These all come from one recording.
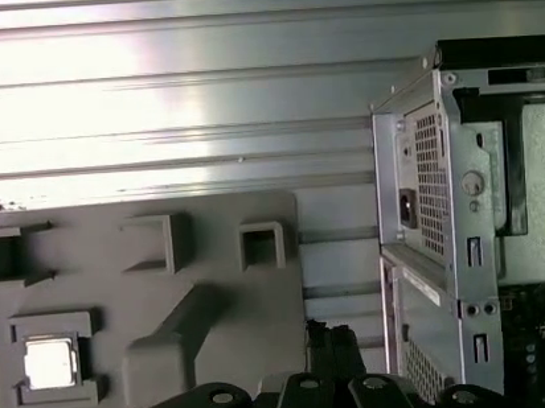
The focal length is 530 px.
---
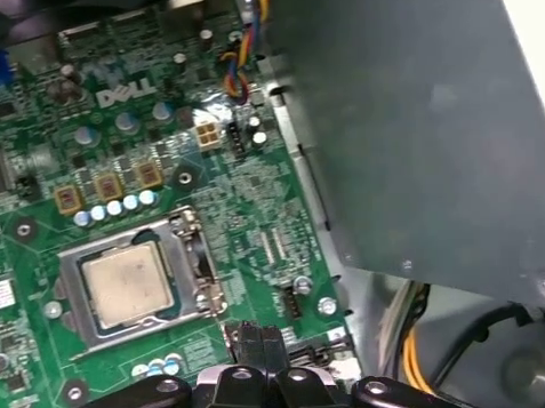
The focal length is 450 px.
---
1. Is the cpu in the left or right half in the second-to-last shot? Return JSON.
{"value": "left"}
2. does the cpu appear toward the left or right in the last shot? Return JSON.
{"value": "left"}
